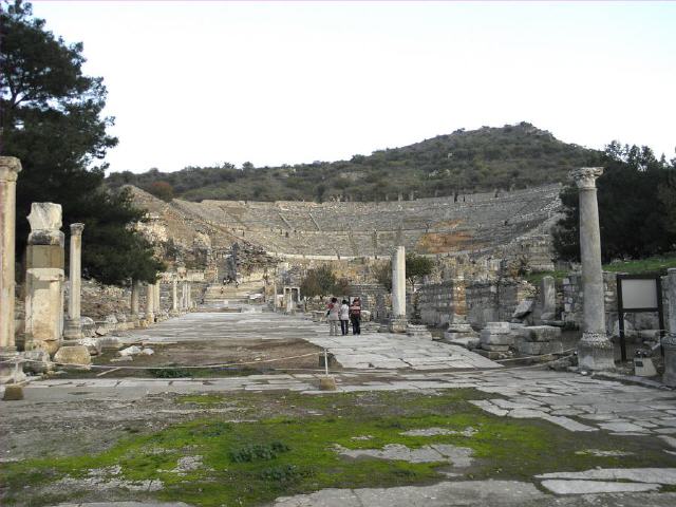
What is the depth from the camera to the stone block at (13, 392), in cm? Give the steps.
Edges: (3, 392), (24, 392)
Real size parallel to the image plane ≈ 27.5 cm
Size in the image = 24 − 3 = 21 px
Focal length ≈ 610 px
Distance from the camera = focal length × real size ÷ size in the image = 610 × 27.5 ÷ 21 = 798.8 cm
